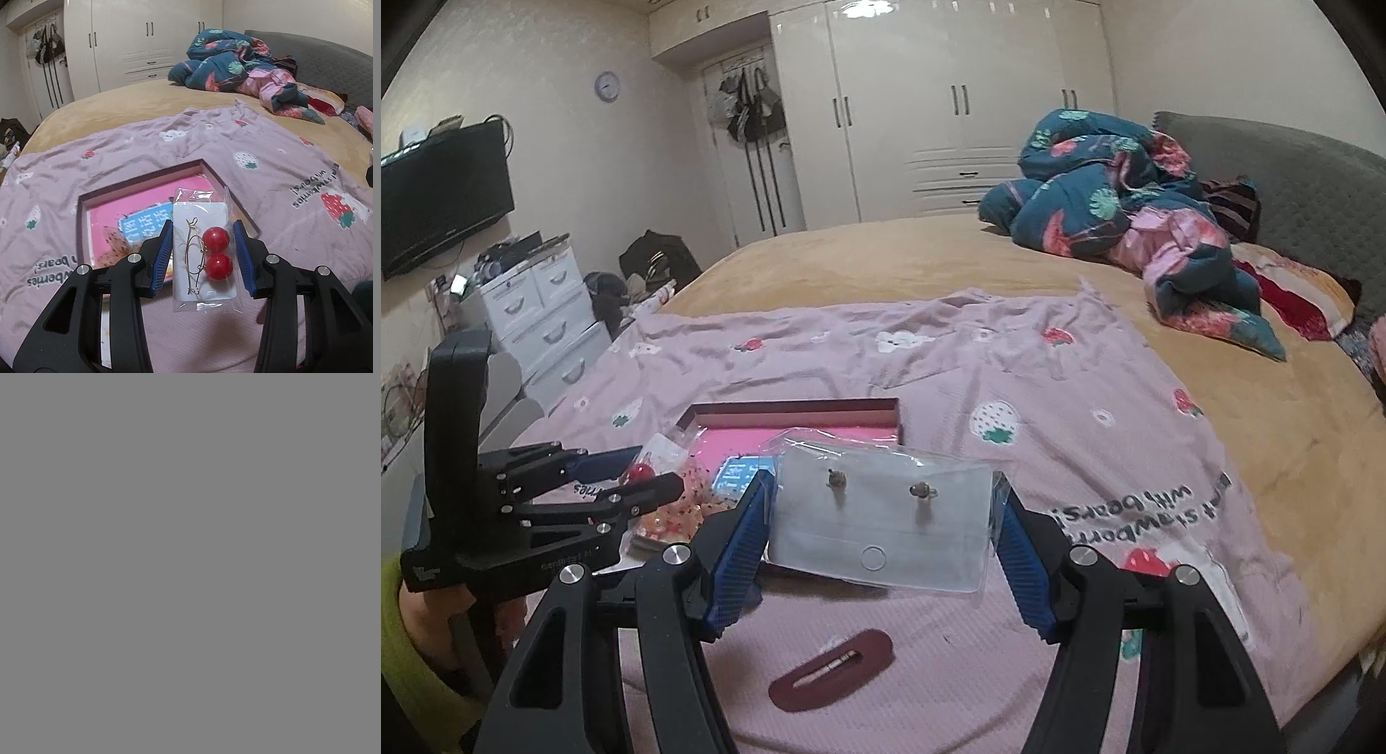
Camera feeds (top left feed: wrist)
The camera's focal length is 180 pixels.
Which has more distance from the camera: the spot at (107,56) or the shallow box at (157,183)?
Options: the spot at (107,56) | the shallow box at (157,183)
the spot at (107,56)

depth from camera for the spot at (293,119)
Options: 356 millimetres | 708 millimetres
708 millimetres

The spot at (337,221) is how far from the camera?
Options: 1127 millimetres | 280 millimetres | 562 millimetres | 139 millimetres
280 millimetres

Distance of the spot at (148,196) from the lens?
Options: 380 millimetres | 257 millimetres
380 millimetres

